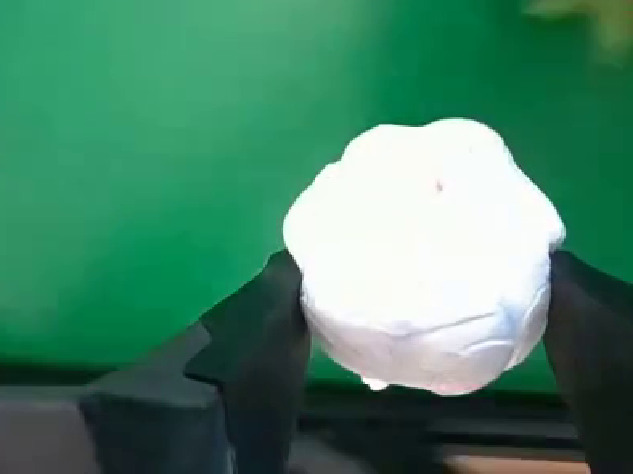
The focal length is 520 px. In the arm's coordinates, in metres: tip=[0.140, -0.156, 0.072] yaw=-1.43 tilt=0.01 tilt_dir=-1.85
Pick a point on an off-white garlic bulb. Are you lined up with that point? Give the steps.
Off-white garlic bulb: at (424, 249)
Where the gripper would land: (418, 280)
Error right in the image ≈ -0.001 m
Error up in the image ≈ 0.015 m
Image right, in the arm's axes = (cos(yaw), sin(yaw)) = (cos(-1.43), sin(-1.43)) = (0.140, -0.990)
Image up, in the arm's axes = (-sin(yaw), cos(yaw)) = (0.990, 0.140)
Move = error right * image right + error up * image up = -0.001 * (0.140, -0.990) + 0.015 * (0.990, 0.140) = (0.015, 0.003) m
New position = tip + move = (0.140, -0.156) + (0.015, 0.003) = (0.155, -0.153) m
Distance to move = sqrt(0.015^2 + 0.003^2) = 0.015 m
Lined up (within 0.02 m)? 0.015 < 0.02, so yes
